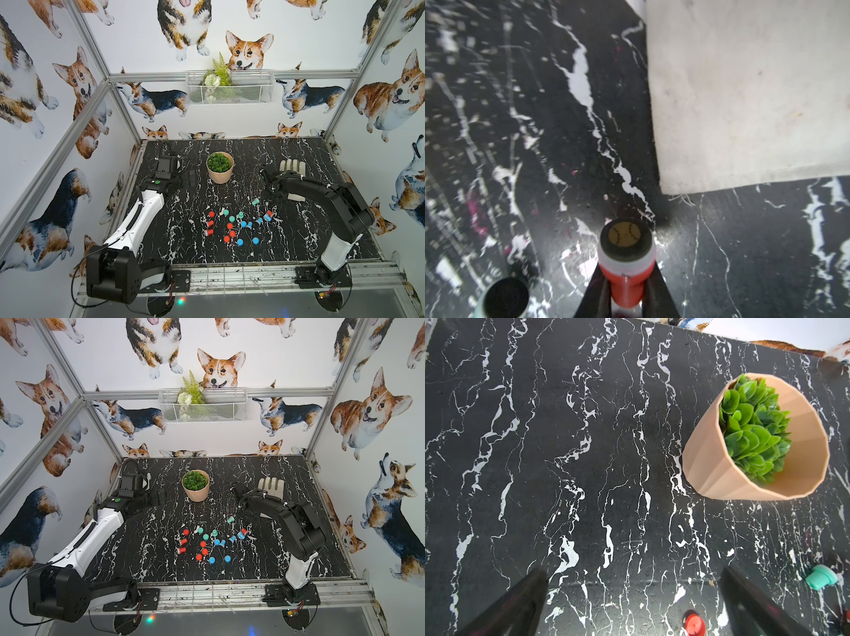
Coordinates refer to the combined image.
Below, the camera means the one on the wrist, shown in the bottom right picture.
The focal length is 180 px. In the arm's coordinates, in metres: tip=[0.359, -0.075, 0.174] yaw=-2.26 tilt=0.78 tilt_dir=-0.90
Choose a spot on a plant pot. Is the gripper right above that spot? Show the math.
Plant pot: at (755, 437)
Where the gripper would land: (612, 549)
Gap right in the picture ~ 0.127 m
Gap up in the picture ~ 0.105 m
Picture right, in the arm's axes = (cos(yaw), sin(yaw)) = (cos(-2.26), sin(-2.26)) = (-0.636, -0.772)
Picture up, in the arm's axes = (-sin(yaw), cos(yaw)) = (0.772, -0.636)
Move = gap right * picture right + gap up * picture up = 0.127 * (-0.636, -0.772) + 0.105 * (0.772, -0.636) = (0.000, -0.165) m
Target = tip + move = (0.359, -0.075) + (0.000, -0.165) = (0.359, -0.240) m
Length of the move = sqrt(0.000**2 + (-0.165)**2) = 0.165 m
Lined up (within 0.02 m)? 0.165 >= 0.02, so no
